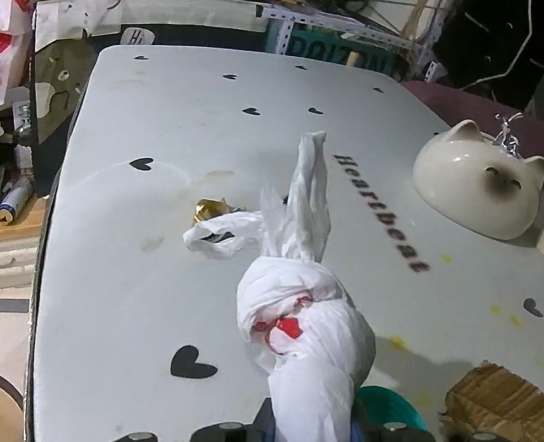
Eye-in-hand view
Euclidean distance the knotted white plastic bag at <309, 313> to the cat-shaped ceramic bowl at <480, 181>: 38.1 centimeters
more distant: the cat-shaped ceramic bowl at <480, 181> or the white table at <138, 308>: The cat-shaped ceramic bowl
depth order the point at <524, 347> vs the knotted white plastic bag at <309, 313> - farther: The point at <524, 347>
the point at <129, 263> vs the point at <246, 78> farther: The point at <246, 78>
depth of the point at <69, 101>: 93.3 centimeters
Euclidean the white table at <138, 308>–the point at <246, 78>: 53.9 centimeters
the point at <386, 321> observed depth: 31.3 centimeters
